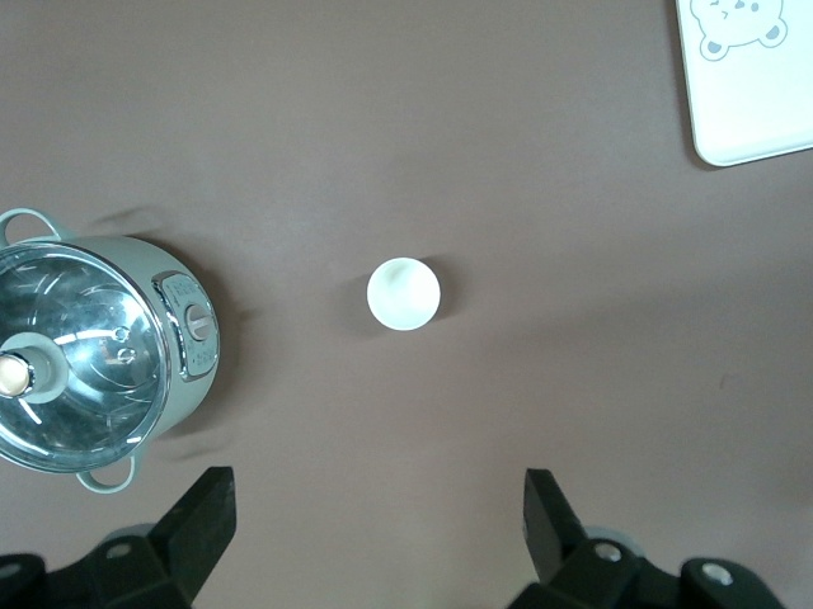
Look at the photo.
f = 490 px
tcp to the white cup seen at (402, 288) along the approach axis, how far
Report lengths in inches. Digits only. 16
